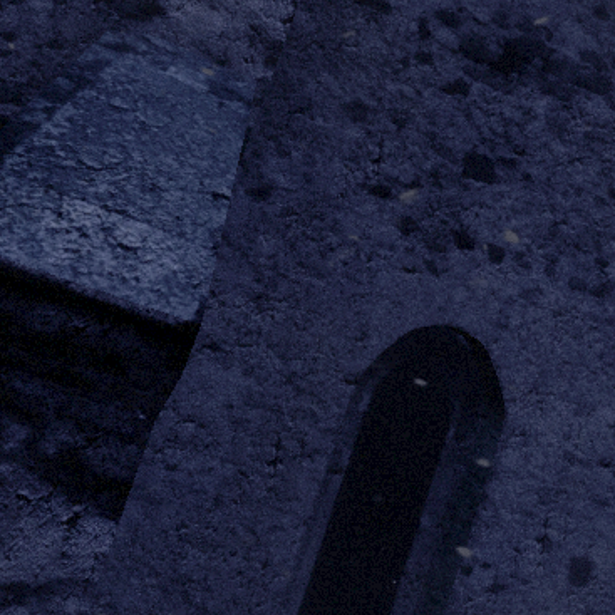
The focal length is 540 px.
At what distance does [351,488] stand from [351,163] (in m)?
1.96

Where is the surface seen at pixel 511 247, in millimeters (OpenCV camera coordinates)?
(1223, -386, 3330)

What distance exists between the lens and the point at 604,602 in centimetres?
378

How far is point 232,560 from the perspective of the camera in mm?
3084

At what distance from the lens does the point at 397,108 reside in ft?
9.94

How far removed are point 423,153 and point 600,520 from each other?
8.41 ft

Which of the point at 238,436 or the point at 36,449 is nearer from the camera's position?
the point at 36,449

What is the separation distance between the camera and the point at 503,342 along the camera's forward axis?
3.39 metres

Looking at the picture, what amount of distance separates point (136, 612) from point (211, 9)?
3.09 meters

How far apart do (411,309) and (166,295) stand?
2.14 metres

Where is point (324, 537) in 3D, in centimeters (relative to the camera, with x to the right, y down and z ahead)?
(8, 135, 344)

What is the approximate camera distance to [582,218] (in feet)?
11.3

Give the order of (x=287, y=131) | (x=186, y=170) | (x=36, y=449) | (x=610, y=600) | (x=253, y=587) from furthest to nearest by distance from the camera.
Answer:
(x=610, y=600), (x=253, y=587), (x=287, y=131), (x=186, y=170), (x=36, y=449)

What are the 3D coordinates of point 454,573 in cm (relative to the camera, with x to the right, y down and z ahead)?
(85, 155, 349)

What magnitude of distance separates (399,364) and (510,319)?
28.2 inches

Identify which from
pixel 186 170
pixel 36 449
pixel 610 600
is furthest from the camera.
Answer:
pixel 610 600

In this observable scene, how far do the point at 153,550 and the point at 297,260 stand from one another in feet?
5.64

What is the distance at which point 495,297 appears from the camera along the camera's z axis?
10.9 ft

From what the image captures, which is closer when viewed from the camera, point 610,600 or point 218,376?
point 218,376

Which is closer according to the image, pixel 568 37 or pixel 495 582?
pixel 568 37

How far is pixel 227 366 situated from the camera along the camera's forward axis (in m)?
2.94

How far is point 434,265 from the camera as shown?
10.5 ft

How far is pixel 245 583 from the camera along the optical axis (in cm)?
312
